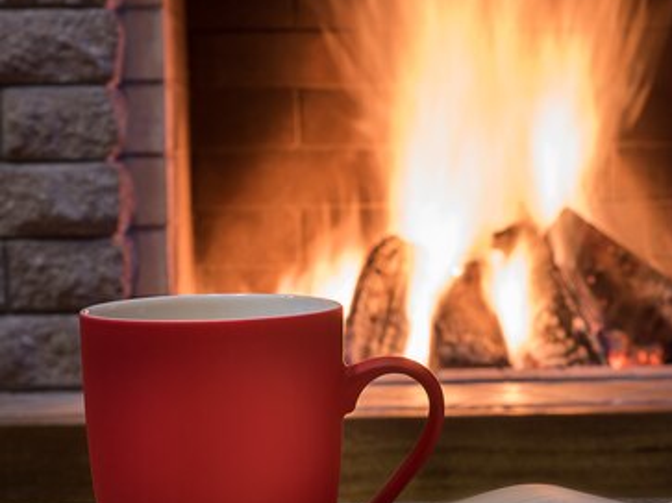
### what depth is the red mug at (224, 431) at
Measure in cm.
64.9 centimeters.

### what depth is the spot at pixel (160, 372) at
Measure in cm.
64.8 centimeters.

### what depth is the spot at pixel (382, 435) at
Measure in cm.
103.2 centimeters.

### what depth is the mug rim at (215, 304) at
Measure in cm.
68.9 centimeters.

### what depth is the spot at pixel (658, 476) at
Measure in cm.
98.2 centimeters.

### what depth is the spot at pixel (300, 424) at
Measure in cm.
65.6 centimeters.

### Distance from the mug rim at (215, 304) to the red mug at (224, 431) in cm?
5.8 centimeters.

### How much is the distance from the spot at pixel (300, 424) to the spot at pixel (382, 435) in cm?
37.8 centimeters.

